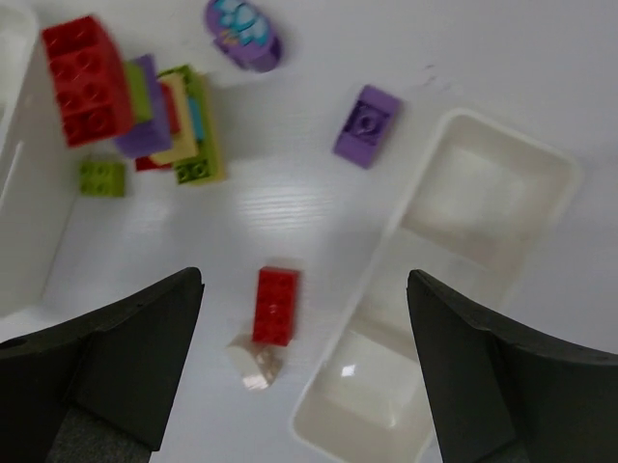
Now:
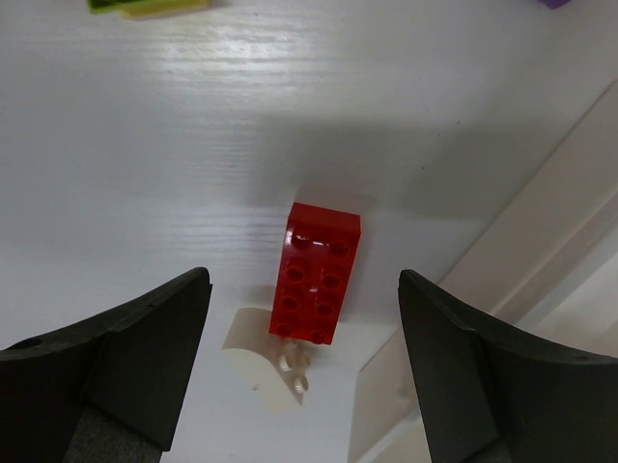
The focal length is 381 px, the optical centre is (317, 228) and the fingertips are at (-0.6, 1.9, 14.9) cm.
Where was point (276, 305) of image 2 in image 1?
[254, 323]
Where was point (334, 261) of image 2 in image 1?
[281, 290]
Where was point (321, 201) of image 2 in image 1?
[277, 264]
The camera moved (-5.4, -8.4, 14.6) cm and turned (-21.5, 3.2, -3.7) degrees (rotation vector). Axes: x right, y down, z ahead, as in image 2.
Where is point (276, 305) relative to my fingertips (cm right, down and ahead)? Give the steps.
In image 1: (254, 323)
Lens distortion: small
Corrected for the turn = (254, 323) rotated by (21.5, -3.2, 3.7) degrees = (232, 173)
Shift in y = 173 - 305 = -132 px
Pixels from centre = 173 - 228 = -55 px
Depth = (focal length × move down - pixels from centre × move ahead) / shift = (381 × (-8.4) - (-55) × 14.6) / (-132) = (-3200.4 - (-803)) / (-132) = -2397.4 / (-132) = 18.2 cm
Right of the camera = (x - centre x) × depth / focal length = (276 - 317) × 18.2 / 381 = -2.0 cm
Down from the camera = (y - centre y) × depth / focal length = (305 - 228) × 18.2 / 381 = 3.7 cm
Offset = (right, down, depth) - fingertips = (-2.0, 3.7, 18.2) - (-0.6, 1.9, 14.9) = (-1.4, 1.8, 3.3) cm
Would closing now pinch that exact spot? no
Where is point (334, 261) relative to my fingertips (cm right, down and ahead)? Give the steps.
In image 1: (281, 290)
Lens distortion: small
Corrected for the turn = (281, 290) rotated by (21.5, -3.2, 3.7) degrees = (259, 142)
Shift in y = 142 - 261 = -119 px
Pixels from centre = 142 - 228 = -86 px
Depth = (focal length × move down - pixels from centre × move ahead) / shift = (381 × (-8.4) - (-86) × 14.6) / (-119) = (-3200.4 - (-1255.6)) / (-119) = -1944.8 / (-119) = 16.3 cm
Right of the camera = (x - centre x) × depth / focal length = (334 - 317) × 16.3 / 381 = 0.7 cm
Down from the camera = (y - centre y) × depth / focal length = (261 - 228) × 16.3 / 381 = 1.4 cm
Offset = (right, down, depth) - fingertips = (0.7, 1.4, 16.3) - (-0.6, 1.9, 14.9) = (1.3, -0.5, 1.4) cm
Would closing now pinch that exact spot? maybe
